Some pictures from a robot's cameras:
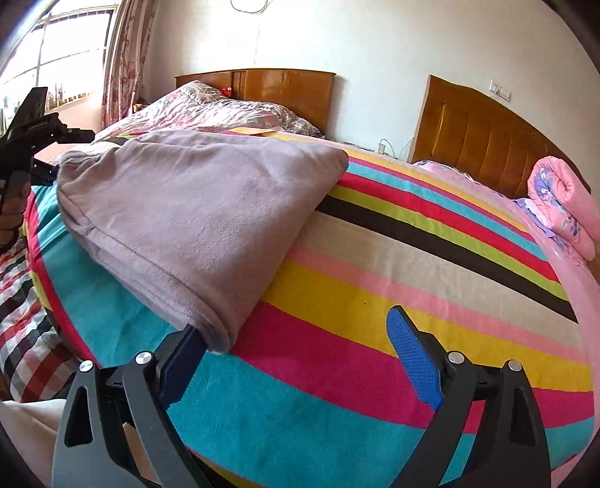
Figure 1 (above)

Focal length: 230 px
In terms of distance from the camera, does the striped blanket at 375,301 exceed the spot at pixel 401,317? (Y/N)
Y.
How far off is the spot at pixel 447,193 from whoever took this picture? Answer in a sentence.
In camera coordinates, the spot at pixel 447,193 has a depth of 15.0 inches.
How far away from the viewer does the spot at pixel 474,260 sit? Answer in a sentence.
The spot at pixel 474,260 has a depth from the camera of 8.7 inches.
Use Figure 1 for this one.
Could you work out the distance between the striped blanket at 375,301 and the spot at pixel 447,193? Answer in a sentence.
The distance of the striped blanket at 375,301 from the spot at pixel 447,193 is about 13.8 inches.
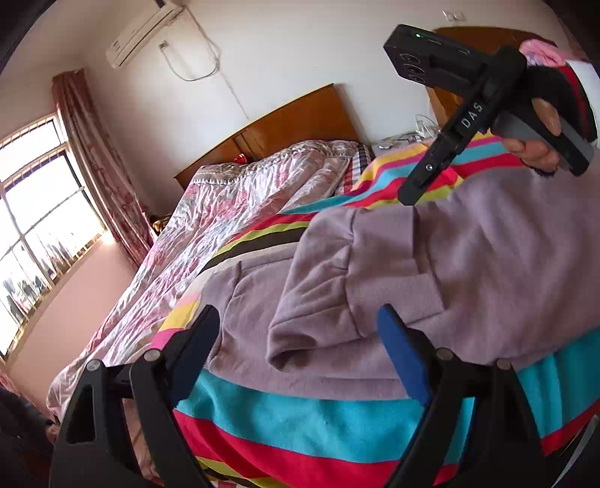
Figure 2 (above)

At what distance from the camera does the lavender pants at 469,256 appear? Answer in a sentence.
The picture puts the lavender pants at 469,256 at a depth of 6.4 inches.
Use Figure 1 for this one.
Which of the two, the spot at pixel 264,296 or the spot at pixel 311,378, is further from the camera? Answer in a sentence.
Comparing how far the spot at pixel 264,296 and the spot at pixel 311,378 are from the camera, the farther is the spot at pixel 264,296.
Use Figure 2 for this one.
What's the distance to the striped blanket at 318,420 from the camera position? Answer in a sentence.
The range from the camera to the striped blanket at 318,420 is 5.3 inches.
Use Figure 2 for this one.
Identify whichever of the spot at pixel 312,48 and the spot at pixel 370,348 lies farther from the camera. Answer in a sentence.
Between the spot at pixel 370,348 and the spot at pixel 312,48, the one that lies farther from the camera is the spot at pixel 312,48.
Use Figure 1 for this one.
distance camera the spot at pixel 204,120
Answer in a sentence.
The range from the camera to the spot at pixel 204,120 is 50.0 inches.
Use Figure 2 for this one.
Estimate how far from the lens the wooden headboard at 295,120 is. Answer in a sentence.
The wooden headboard at 295,120 sits 55.9 inches from the camera.
